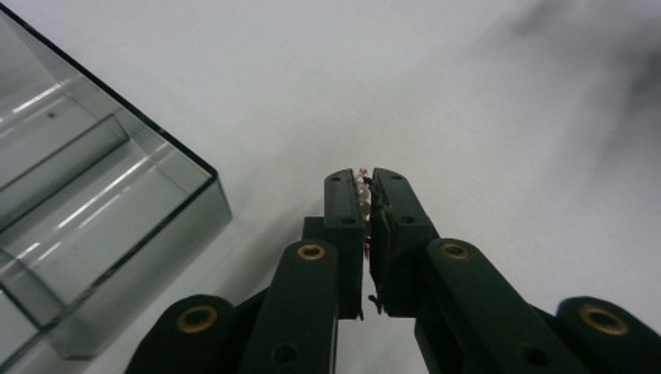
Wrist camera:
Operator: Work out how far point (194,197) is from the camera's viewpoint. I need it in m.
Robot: Maybe 0.096 m.
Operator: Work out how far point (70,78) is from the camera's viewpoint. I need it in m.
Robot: Maybe 0.132 m.
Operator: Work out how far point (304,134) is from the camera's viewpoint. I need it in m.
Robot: Maybe 0.166 m.
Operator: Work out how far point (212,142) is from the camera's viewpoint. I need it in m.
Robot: Maybe 0.159 m.
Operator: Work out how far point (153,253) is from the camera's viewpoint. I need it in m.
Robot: Maybe 0.097 m.
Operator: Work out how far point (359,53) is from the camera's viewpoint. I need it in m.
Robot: Maybe 0.196 m.
